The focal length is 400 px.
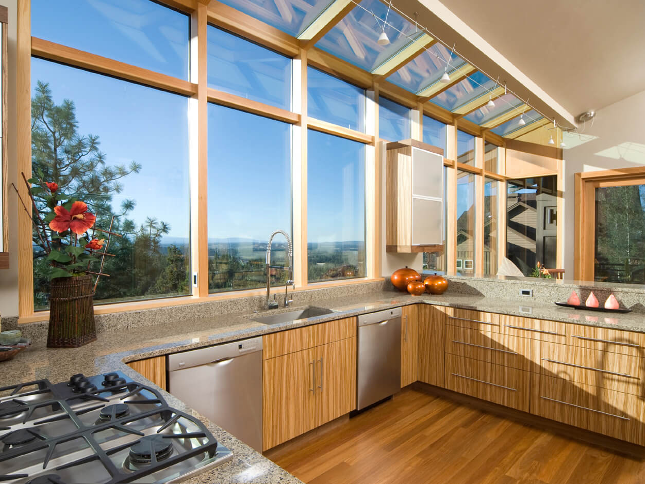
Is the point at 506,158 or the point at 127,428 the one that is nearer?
the point at 127,428

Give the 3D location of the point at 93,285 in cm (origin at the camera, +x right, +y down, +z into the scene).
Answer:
(-122, 23, 218)

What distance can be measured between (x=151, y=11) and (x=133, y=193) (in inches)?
47.1

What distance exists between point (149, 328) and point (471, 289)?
2.85 metres

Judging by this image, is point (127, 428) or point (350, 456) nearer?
point (127, 428)

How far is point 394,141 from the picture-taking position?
4.29 m

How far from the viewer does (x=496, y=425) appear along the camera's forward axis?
9.63 feet

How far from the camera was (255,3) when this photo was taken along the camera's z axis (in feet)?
9.55

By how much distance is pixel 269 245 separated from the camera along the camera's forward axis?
9.70 ft

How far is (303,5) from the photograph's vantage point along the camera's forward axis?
120 inches

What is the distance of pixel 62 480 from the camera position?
75 cm

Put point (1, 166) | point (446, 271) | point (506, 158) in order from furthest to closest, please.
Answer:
point (506, 158), point (446, 271), point (1, 166)

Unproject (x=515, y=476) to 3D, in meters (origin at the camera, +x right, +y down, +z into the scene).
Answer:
(1.12, 1.35, 2.28)

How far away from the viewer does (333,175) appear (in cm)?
384

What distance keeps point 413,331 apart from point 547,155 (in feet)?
14.2

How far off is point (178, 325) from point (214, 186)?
1043mm

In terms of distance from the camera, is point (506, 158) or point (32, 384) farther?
point (506, 158)

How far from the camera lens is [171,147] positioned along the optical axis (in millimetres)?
2751

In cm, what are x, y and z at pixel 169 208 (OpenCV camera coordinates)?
(-102, -22, 272)

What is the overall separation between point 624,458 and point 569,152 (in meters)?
4.77

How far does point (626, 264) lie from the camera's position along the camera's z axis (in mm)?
5458

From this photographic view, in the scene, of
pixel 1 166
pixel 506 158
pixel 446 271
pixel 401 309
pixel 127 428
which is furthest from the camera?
pixel 506 158

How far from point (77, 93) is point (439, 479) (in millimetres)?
3019
